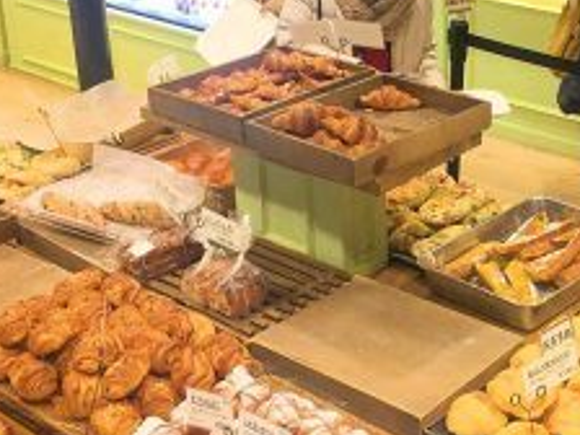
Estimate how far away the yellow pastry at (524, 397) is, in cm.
213.6
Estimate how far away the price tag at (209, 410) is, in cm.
203.1
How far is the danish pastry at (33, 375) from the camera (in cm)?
222.1
